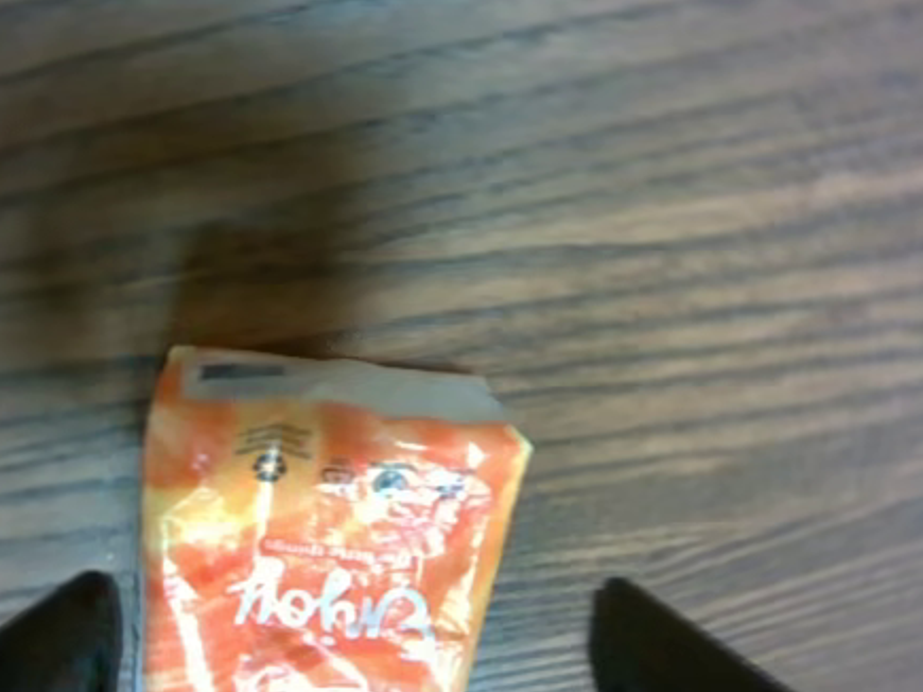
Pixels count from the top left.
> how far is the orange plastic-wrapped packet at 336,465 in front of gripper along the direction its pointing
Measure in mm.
Approximately 7 millimetres.
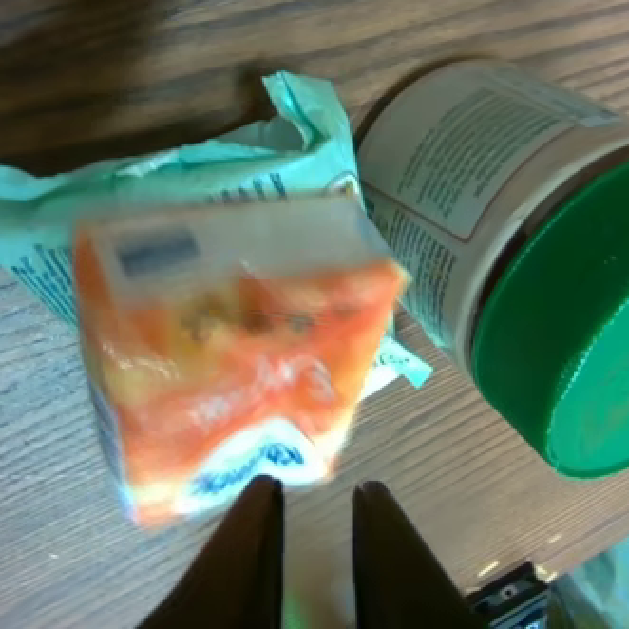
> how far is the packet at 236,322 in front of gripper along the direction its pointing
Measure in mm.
Approximately 20 millimetres.
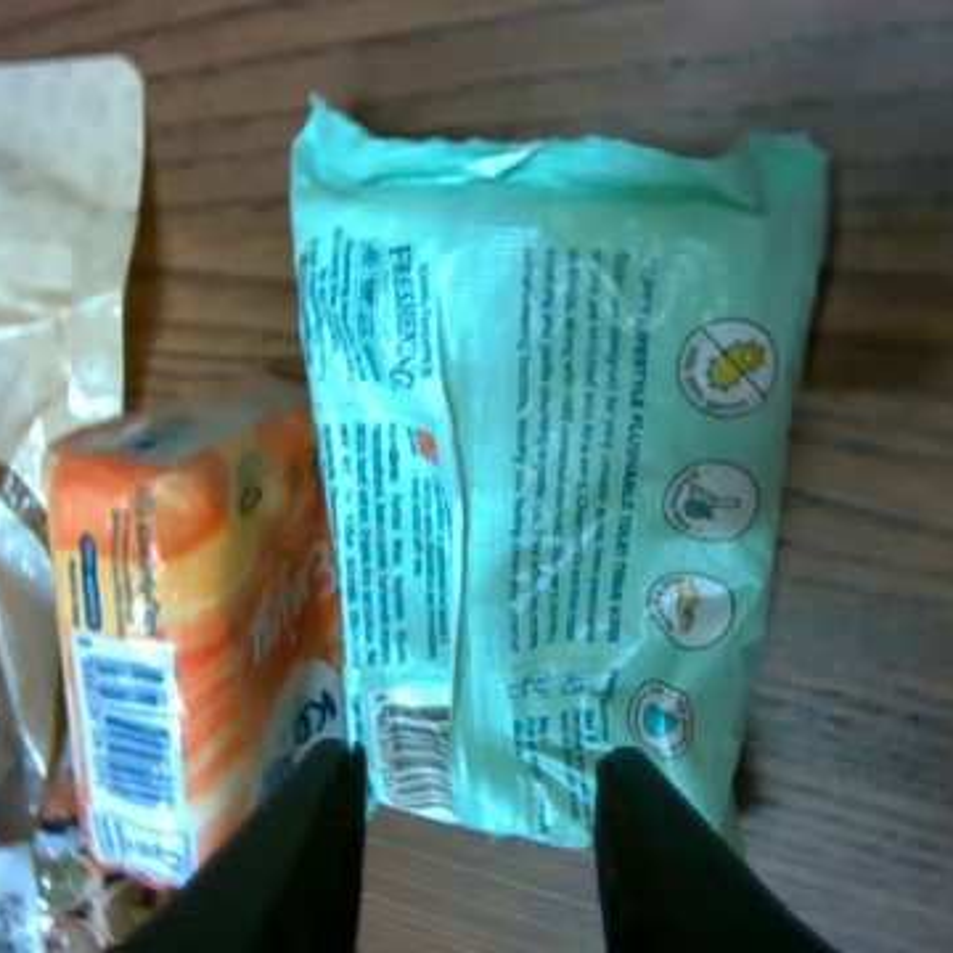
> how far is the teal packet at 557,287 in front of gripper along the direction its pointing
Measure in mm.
Approximately 40 millimetres.
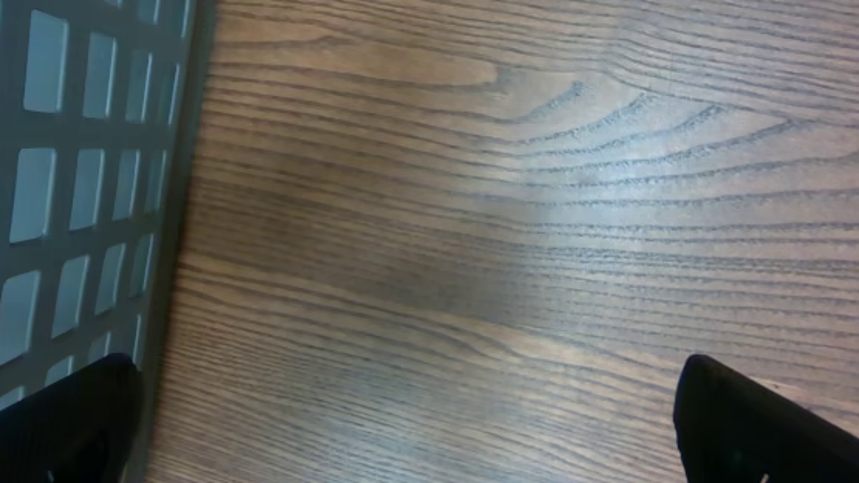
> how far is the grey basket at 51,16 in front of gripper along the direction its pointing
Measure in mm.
Approximately 75 millimetres.
